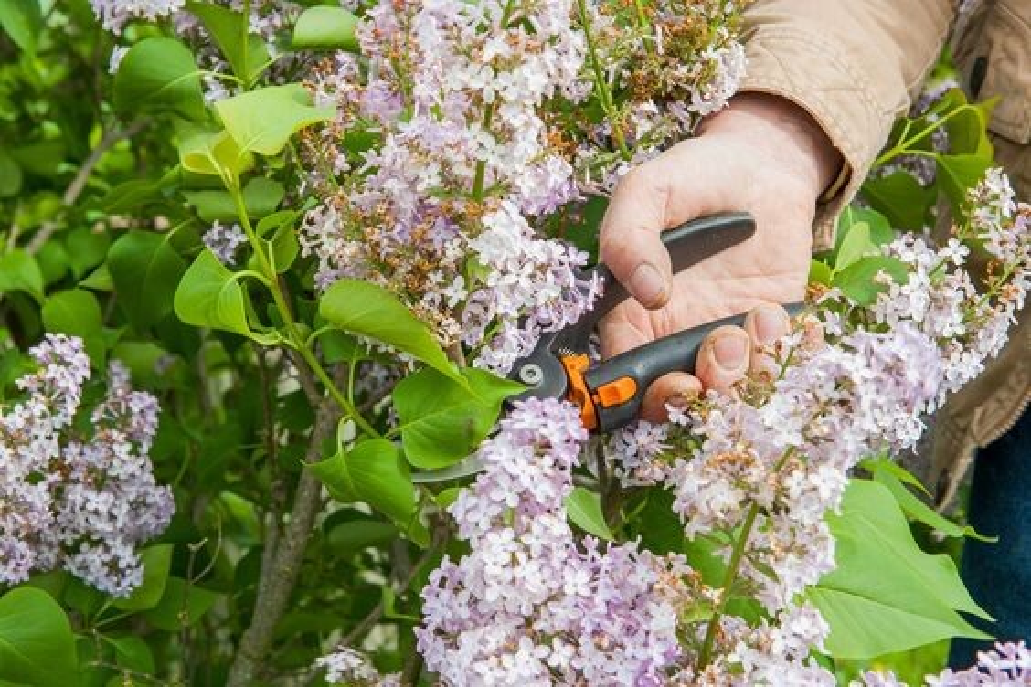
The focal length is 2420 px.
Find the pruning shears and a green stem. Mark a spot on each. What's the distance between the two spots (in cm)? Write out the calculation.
Pruning shears: at (624, 369), depth ~ 105.2 cm
Green stem: at (291, 320), depth ~ 102.6 cm
Gap across the image ~ 14.4 cm
Depth gap = 105.2 - 102.6 = 2.6 cm
Straight-line distance = sqrt(gap across the image**2 + depth gap**2) = sqrt(14.4**2 + 2.6**2) = 14.6 cm
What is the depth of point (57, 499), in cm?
122.4
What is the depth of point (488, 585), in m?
0.91
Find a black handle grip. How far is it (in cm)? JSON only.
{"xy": [653, 368], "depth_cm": 105.4}
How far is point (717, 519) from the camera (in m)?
0.90
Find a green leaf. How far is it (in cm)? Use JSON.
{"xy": [887, 581], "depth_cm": 99.1}
